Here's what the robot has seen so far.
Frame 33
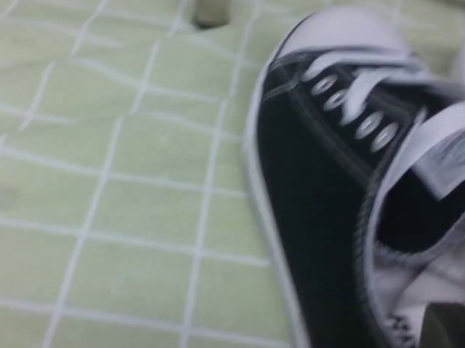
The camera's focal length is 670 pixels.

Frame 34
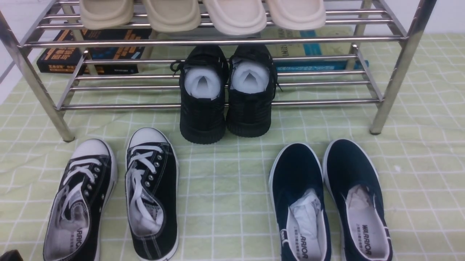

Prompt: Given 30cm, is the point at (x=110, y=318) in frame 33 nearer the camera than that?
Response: Yes

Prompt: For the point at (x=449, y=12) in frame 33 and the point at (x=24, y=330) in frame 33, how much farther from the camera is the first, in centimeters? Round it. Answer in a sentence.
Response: The difference in camera distance, the point at (x=449, y=12) in frame 33 minus the point at (x=24, y=330) in frame 33, is 22cm.

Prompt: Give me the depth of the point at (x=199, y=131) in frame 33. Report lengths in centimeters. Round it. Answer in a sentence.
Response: The point at (x=199, y=131) in frame 33 appears at a camera distance of 34cm.

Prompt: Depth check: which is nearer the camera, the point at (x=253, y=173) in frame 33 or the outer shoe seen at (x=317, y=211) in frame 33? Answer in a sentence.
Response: Of the outer shoe seen at (x=317, y=211) in frame 33 and the point at (x=253, y=173) in frame 33, the one nearer the lens is the outer shoe seen at (x=317, y=211) in frame 33.

